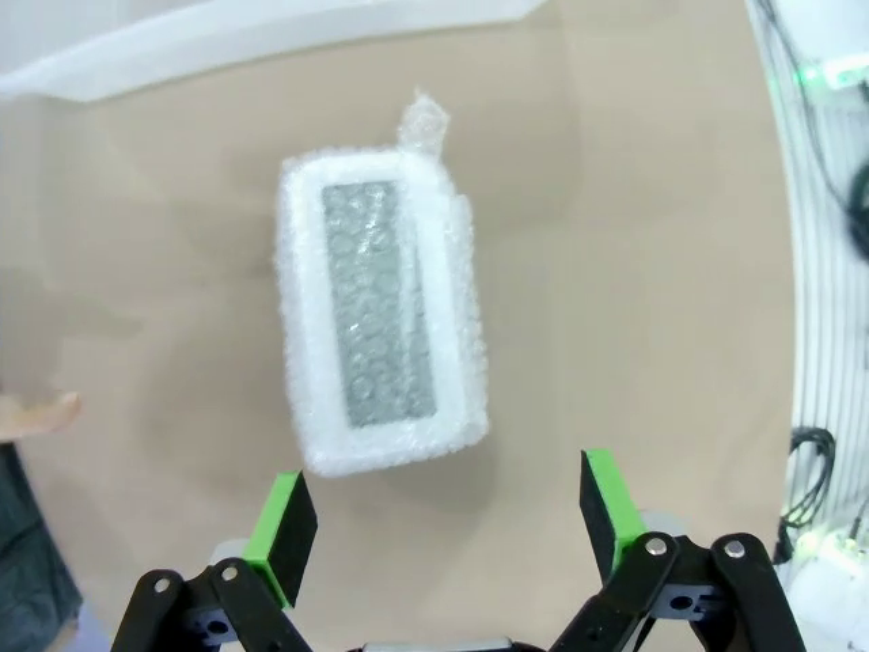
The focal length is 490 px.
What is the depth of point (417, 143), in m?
0.263
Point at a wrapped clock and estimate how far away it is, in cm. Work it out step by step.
Location: (382, 319)
Edges: (363, 149), (395, 464)
Size in the image = sqrt((395 - 363)^2 + (464 - 149)^2) = 317 px
Actual size: about 14.4 cm
Depth = focal length * actual size / size in the image = 490 * 14.4 / 317 = 22.3 cm
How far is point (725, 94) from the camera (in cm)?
28.2
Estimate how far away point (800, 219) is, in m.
0.455
